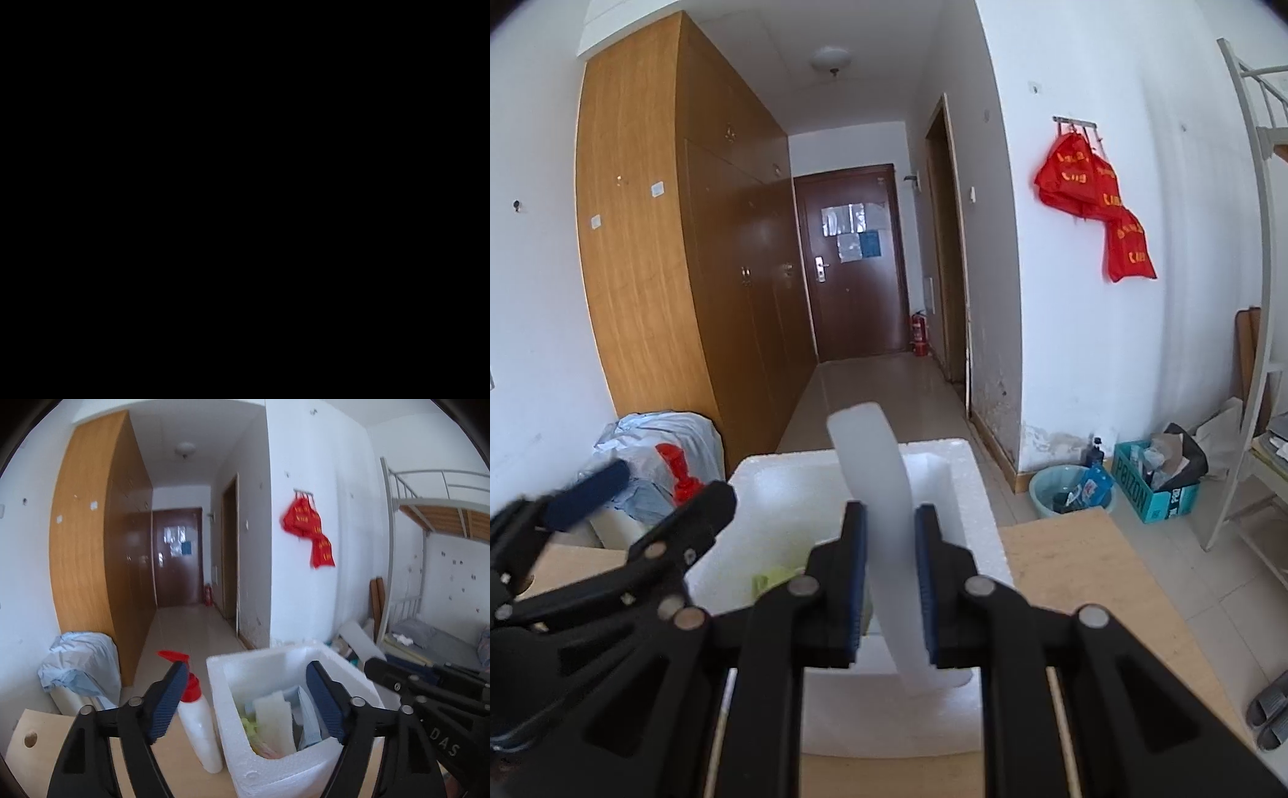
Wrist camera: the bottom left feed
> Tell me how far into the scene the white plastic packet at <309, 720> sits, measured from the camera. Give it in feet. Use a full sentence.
The distance between the camera and the white plastic packet at <309, 720> comes out to 0.6 ft.
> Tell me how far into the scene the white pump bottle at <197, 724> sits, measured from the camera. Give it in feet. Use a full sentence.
The distance between the camera and the white pump bottle at <197, 724> comes out to 0.6 ft.
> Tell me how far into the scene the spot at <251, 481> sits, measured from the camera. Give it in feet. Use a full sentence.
The distance between the camera and the spot at <251, 481> comes out to 4.8 ft.
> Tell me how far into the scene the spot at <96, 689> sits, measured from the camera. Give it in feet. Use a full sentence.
The distance between the camera and the spot at <96, 689> comes out to 2.6 ft.
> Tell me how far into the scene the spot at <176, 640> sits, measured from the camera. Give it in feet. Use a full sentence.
The distance between the camera and the spot at <176, 640> comes out to 7.5 ft.
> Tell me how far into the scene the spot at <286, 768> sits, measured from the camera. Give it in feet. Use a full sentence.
The distance between the camera and the spot at <286, 768> comes out to 0.3 ft.
